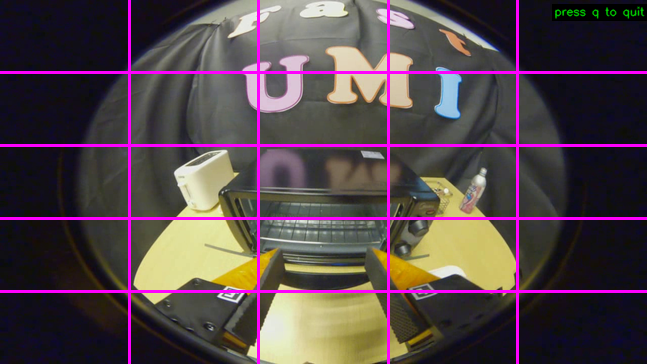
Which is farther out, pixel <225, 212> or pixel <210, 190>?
Pixel <210, 190>.
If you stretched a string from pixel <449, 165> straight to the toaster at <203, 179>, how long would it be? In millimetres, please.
1056 mm.
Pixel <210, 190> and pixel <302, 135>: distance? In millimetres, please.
423 mm.
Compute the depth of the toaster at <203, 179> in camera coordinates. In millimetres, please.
385 mm.
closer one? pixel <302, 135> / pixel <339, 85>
Pixel <339, 85>.
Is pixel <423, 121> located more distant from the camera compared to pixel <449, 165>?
No.
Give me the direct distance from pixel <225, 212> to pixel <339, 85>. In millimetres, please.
604 mm.
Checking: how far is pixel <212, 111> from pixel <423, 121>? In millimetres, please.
959 mm.
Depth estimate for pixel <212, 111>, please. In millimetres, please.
552 mm.
